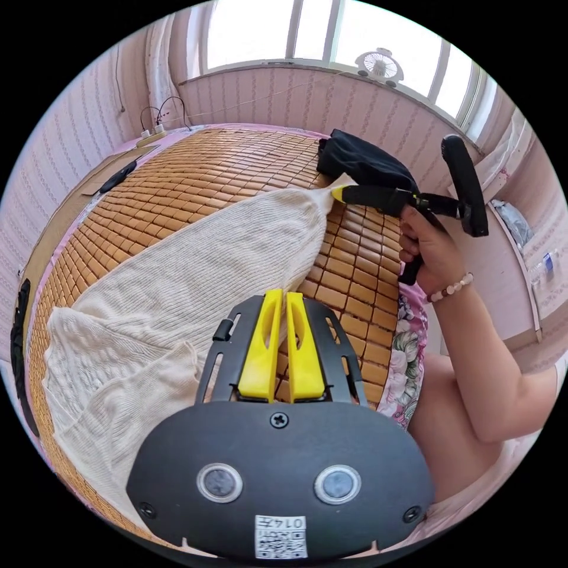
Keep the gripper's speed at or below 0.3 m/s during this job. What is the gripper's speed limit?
The gripper's speed limit is 0.3 m/s.

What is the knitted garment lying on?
The knitted garment is lying on a brown tiled mat.

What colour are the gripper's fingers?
Bright yellow

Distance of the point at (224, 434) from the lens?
The point at (224, 434) is at a depth of 0.040 m.

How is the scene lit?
Bright daylight from the window

